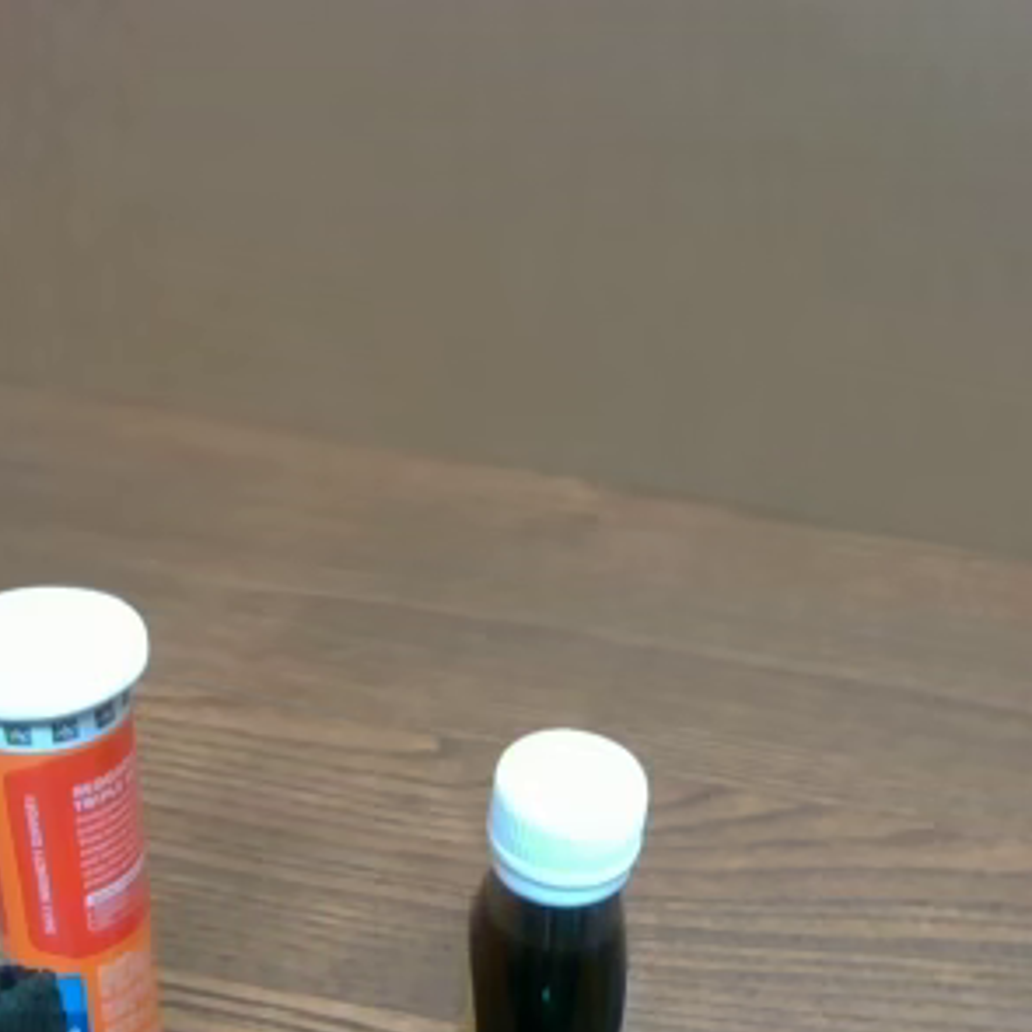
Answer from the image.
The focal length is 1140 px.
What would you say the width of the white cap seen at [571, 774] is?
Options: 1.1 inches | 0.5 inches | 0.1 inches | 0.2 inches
1.1 inches
